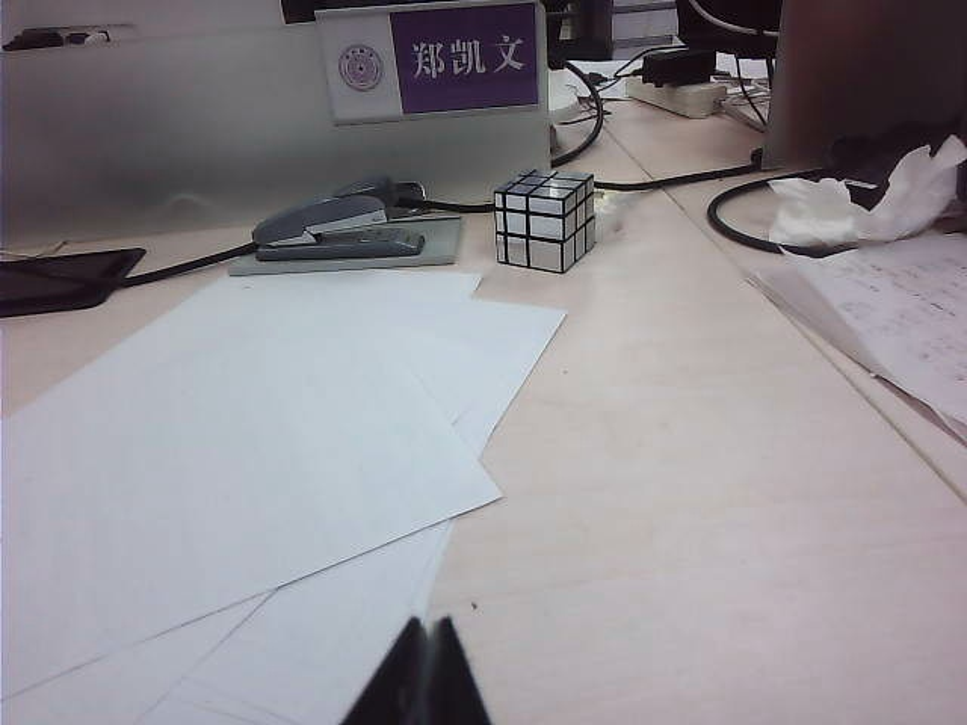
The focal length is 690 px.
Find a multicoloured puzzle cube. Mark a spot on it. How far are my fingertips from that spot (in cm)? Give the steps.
Where the fingertips would meet: pixel (427, 627), depth: about 9.6 cm
Multicoloured puzzle cube: pixel (541, 207), depth: about 48.4 cm
Forward = object depth - fingertip depth = 48.4 - 9.6 = 38.8 cm
Right of the fingertips: about 4.4 cm
Down from the fingertips: about -14.5 cm
Straight-line distance = sqrt(forward^2 + right^2 + down^2) = sqrt(38.8^2 + 4.4^2 + (-14.5)^2) = 41.7 cm
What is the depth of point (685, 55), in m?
0.83
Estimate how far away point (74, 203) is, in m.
0.63
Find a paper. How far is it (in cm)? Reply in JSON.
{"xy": [253, 399], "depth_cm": 39.5}
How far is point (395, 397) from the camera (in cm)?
38.5
